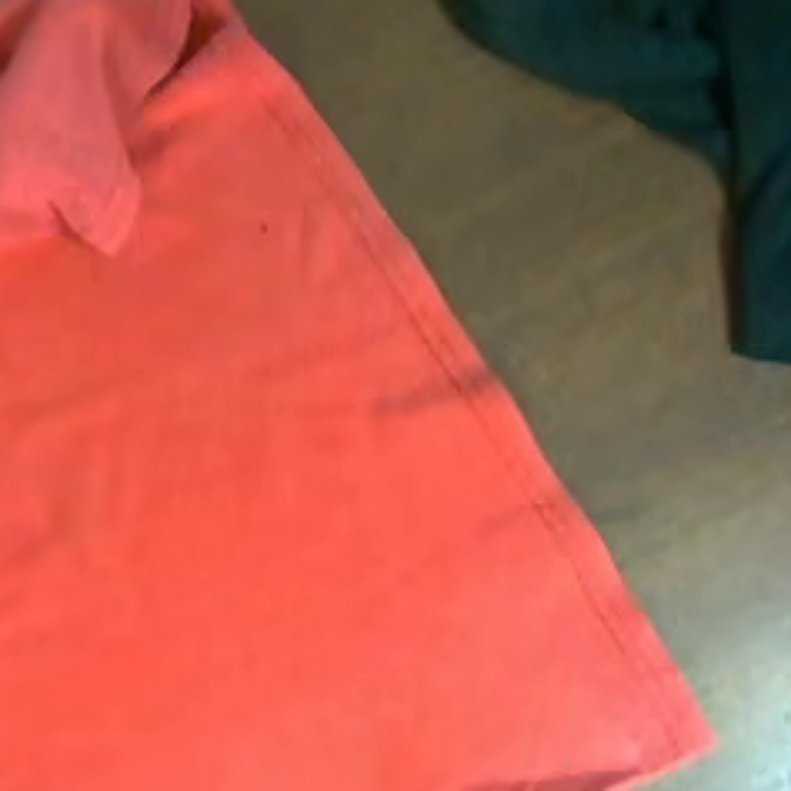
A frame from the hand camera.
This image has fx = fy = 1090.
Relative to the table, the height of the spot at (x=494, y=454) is 0.000 metres.
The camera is 0.431 metres above the table.
